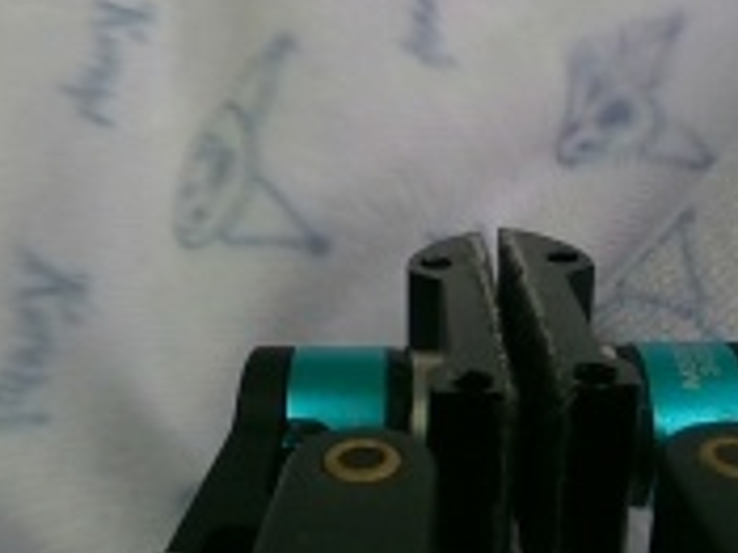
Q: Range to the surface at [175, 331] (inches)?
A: Approximately 5.2 in.
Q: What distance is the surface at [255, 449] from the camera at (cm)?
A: Approximately 8.1 cm.
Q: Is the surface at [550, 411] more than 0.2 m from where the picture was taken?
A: Nope.
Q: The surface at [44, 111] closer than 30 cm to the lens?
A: Yep.
